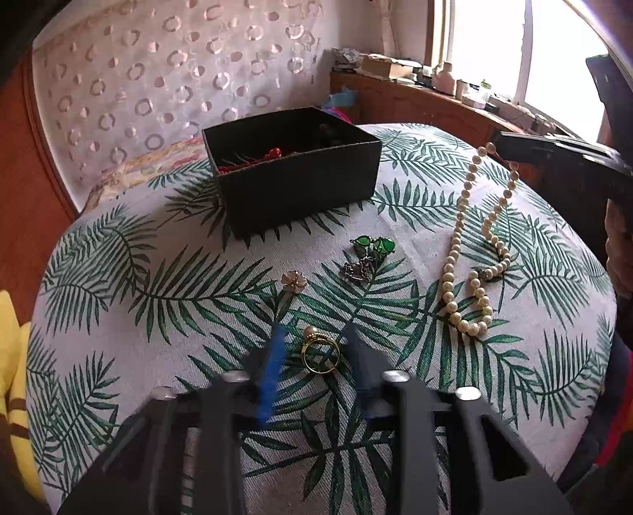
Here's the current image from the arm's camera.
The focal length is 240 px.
The point at (248, 107) sits 1.6 metres from the camera.
The camera sees the point at (200, 94) at a depth of 1.3 metres.
Of the point at (406, 378) and the point at (410, 325), the one sitting further away is the point at (410, 325).
Between the point at (288, 298) and the point at (388, 108), the one lying at greater depth is the point at (388, 108).
The point at (377, 103) appears at a camera distance of 1.4 metres.
Going straight from the point at (200, 94) to the point at (388, 108) covers 1.4 metres.
